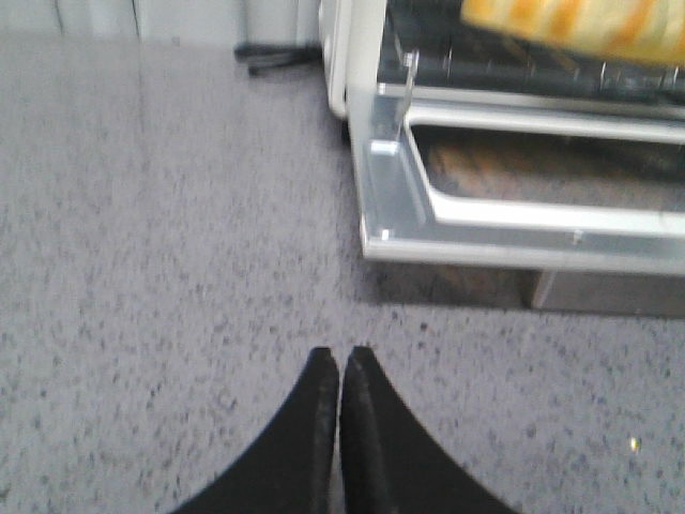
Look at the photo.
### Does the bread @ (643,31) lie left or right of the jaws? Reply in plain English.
The bread @ (643,31) is positioned to the gripper's right.

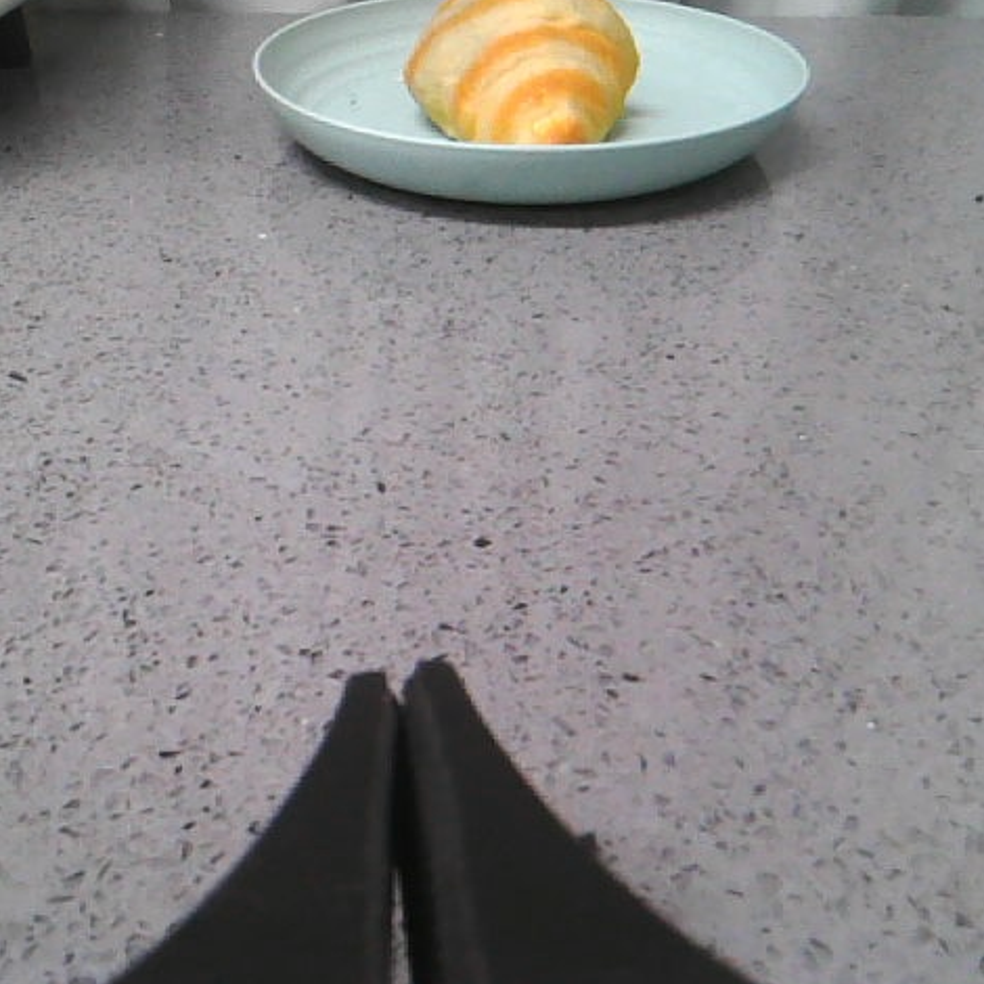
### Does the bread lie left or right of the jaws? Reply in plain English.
The bread is positioned to the gripper's right.

